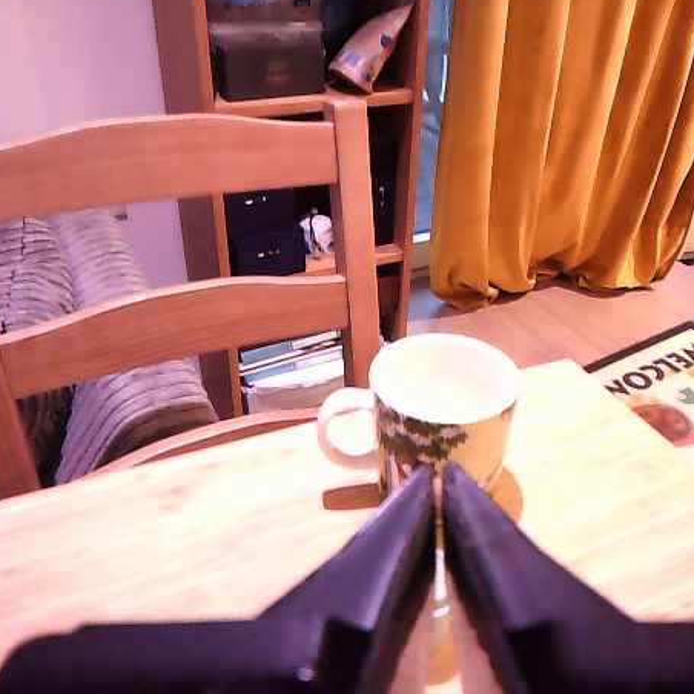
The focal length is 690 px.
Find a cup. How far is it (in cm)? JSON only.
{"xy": [442, 393], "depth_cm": 42.2}
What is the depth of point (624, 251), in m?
2.099
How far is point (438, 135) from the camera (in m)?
1.874
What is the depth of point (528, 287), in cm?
212.4
